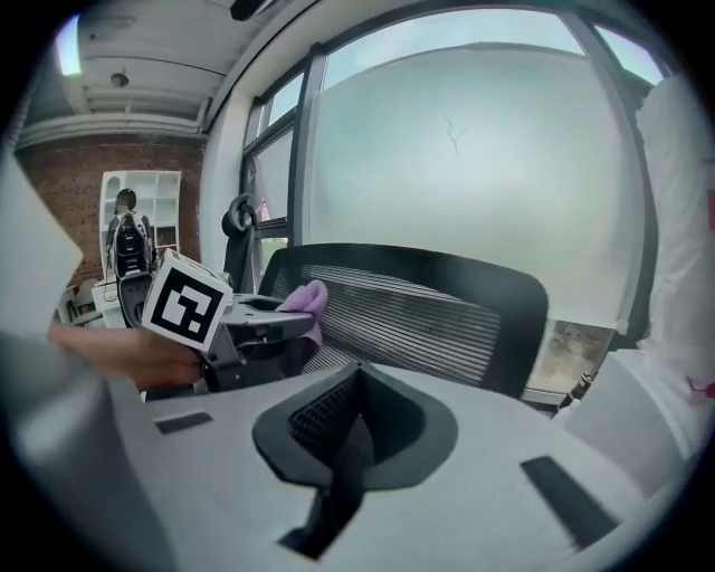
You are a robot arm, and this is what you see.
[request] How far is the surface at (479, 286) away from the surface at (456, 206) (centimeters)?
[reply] 56.5
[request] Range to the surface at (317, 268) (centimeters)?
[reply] 29.4
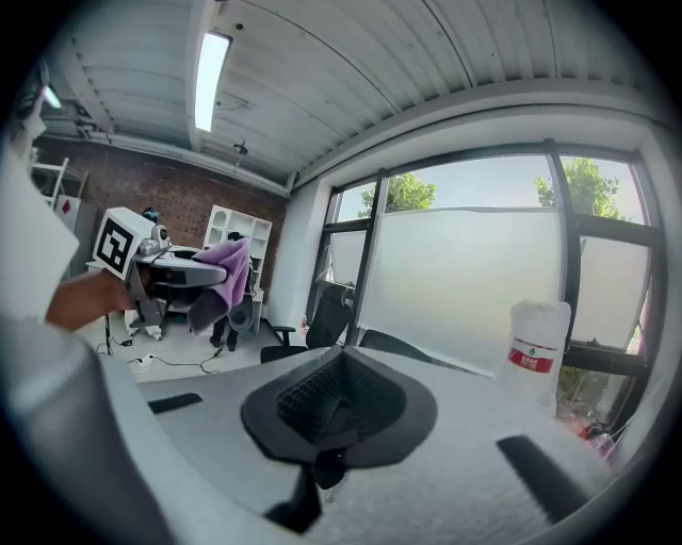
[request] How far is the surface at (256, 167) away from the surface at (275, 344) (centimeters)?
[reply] 301.3
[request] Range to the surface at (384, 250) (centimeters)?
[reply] 165.6
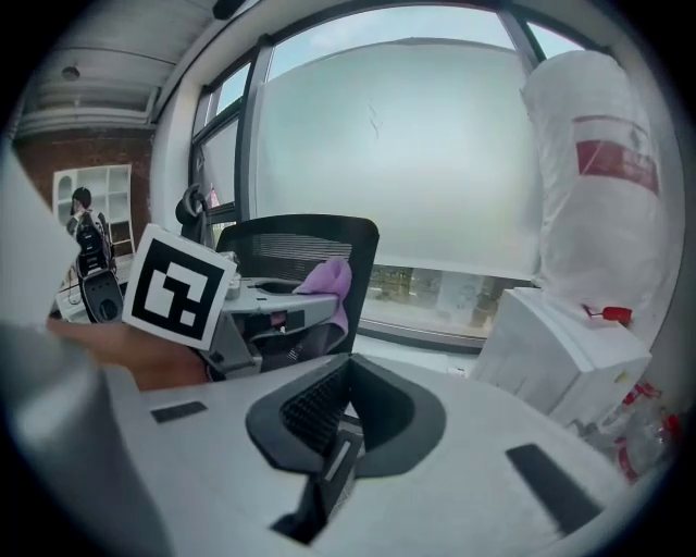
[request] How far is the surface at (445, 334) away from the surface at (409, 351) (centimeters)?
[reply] 22.6
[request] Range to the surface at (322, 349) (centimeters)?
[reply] 18.0
